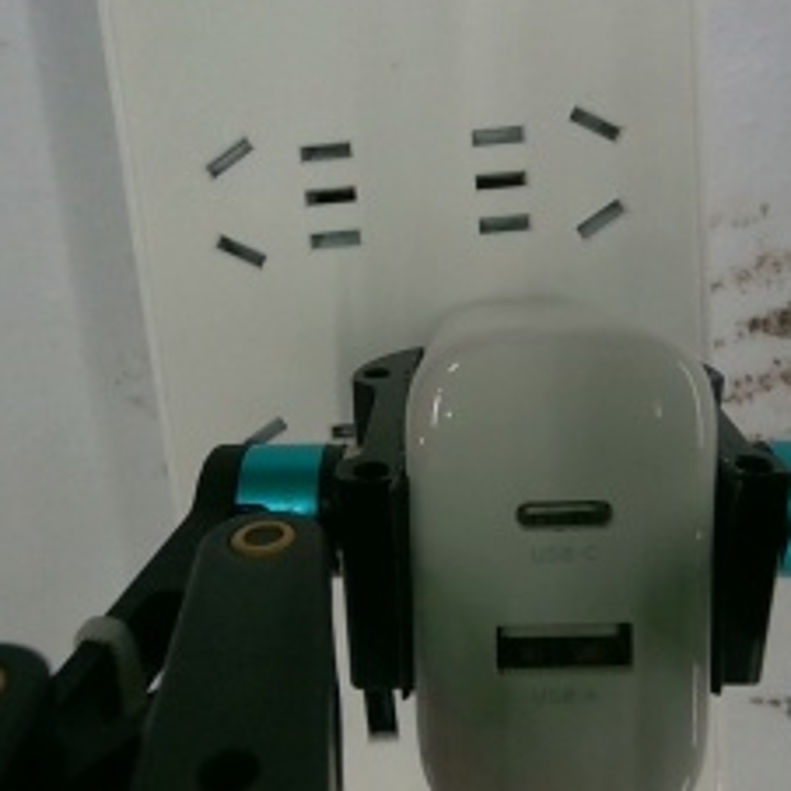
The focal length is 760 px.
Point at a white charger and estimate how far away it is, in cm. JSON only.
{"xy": [561, 404], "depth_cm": 7.7}
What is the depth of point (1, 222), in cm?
13.9
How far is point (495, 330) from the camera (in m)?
0.078
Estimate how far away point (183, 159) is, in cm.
11.0
